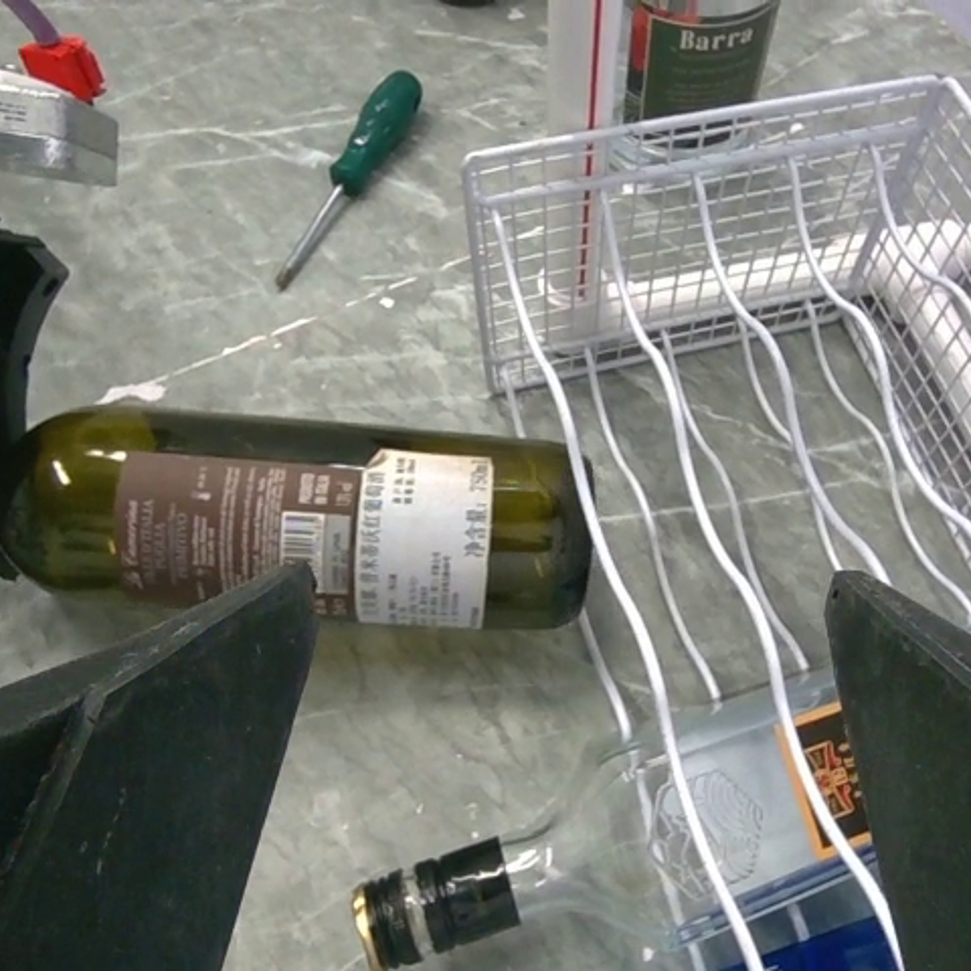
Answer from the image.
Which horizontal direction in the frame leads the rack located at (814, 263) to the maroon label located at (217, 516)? left
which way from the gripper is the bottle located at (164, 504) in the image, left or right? left
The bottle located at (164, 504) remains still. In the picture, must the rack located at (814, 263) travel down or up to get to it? down
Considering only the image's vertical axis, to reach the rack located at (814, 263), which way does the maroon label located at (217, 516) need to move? up
